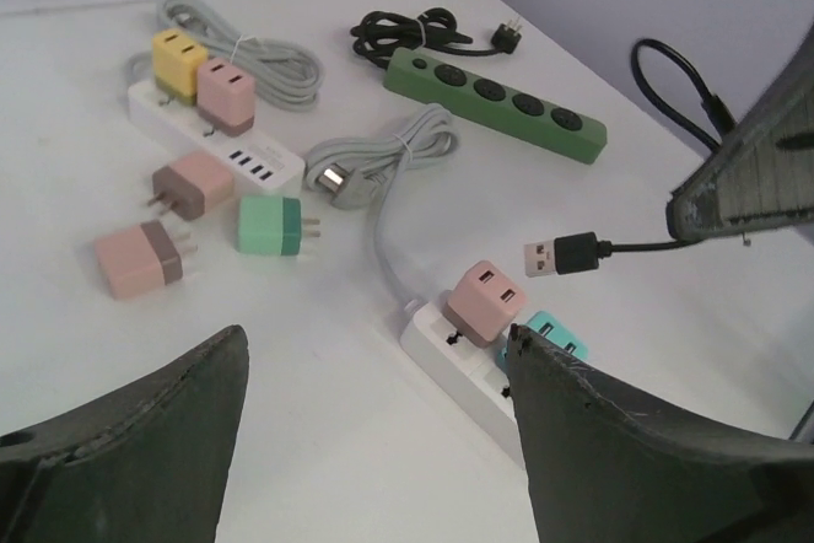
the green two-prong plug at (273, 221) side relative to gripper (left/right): left
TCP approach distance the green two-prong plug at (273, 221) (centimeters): 20
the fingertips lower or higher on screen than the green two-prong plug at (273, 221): lower
